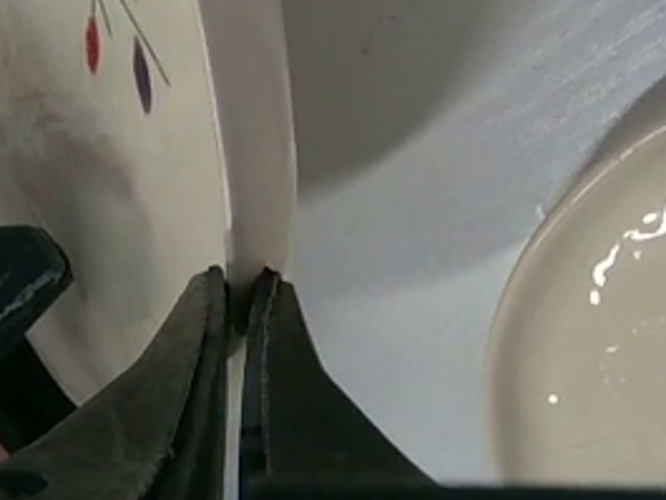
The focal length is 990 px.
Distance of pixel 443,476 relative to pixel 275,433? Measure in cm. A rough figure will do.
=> About 19 cm.
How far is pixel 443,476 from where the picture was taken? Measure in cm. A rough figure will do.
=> That's 27 cm.
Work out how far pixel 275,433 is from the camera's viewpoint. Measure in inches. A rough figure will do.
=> I'd estimate 3 in.
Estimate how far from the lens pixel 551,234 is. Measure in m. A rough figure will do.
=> 0.20 m.
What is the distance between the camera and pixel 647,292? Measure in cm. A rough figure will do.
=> The depth is 19 cm.
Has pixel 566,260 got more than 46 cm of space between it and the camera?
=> nope
